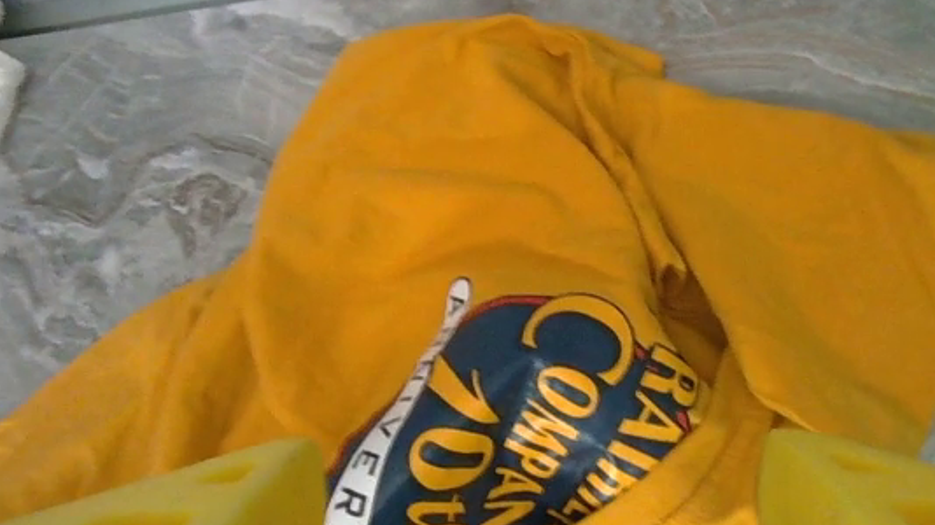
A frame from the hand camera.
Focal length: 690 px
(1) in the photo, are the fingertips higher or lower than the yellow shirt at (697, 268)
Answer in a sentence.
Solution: In the photo, the fingertips appear lower than the yellow shirt at (697, 268).
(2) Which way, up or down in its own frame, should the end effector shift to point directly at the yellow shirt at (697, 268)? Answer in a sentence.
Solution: For pointing at the yellow shirt at (697, 268), the required vertical shift in the gripper's own frame is down.
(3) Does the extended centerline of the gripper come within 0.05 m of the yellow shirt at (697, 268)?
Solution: no
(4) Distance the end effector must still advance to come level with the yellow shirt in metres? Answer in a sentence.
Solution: Depth-wise, along the approach, the yellow shirt lies in front of the fingers by 0.168 m.
